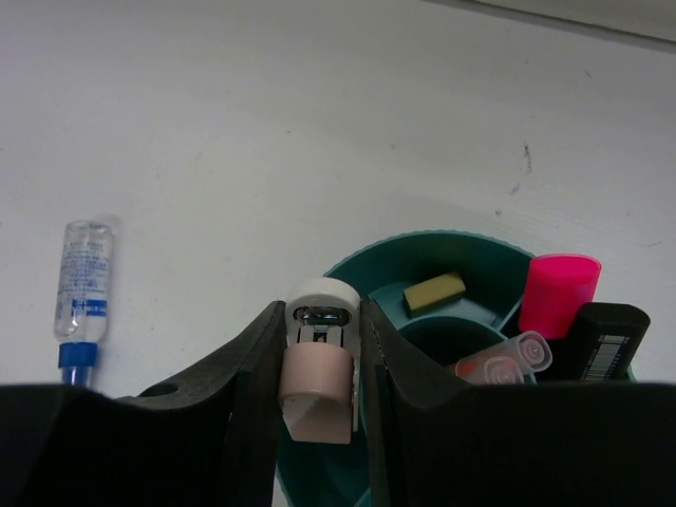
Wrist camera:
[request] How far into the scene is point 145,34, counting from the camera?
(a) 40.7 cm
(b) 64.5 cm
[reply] a
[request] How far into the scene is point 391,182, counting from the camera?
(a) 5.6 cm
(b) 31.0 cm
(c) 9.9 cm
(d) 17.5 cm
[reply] b
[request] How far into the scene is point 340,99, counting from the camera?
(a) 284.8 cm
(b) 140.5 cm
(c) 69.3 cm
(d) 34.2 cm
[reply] d
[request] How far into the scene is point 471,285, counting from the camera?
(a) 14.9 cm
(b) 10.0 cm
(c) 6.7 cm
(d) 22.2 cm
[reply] d
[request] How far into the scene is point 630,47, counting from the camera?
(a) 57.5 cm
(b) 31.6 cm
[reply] b
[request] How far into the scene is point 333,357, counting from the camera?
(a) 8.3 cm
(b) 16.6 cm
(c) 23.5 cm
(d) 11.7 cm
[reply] d
